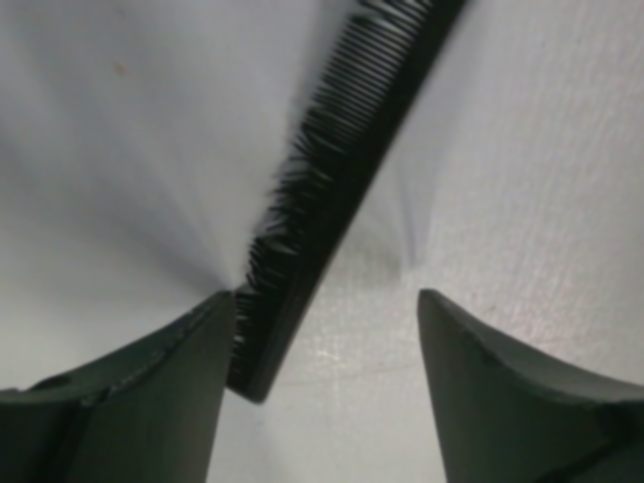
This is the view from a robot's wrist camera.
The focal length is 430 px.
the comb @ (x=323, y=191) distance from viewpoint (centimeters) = 12.9
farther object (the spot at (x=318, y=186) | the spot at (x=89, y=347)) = spot at (x=89, y=347)
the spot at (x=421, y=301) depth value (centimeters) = 14.3
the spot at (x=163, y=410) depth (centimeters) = 8.5
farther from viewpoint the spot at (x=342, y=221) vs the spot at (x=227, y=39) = spot at (x=342, y=221)
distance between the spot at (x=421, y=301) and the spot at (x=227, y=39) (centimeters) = 9.6
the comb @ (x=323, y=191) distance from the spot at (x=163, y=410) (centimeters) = 7.2
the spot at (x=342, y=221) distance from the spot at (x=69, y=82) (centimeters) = 8.1
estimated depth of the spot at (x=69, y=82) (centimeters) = 10.3
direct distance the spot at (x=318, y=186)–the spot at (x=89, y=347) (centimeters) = 10.7
